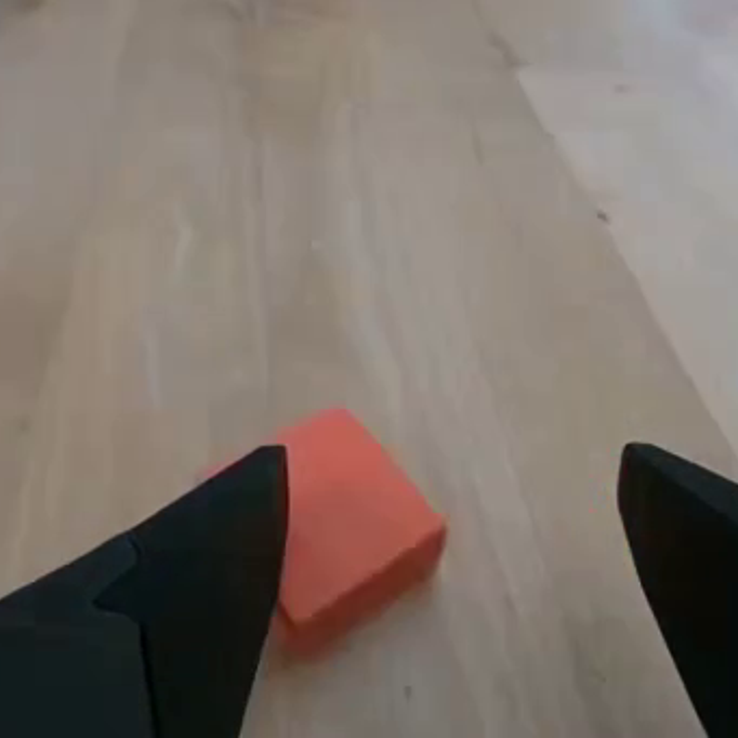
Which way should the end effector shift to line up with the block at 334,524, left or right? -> It's left for the block at 334,524.
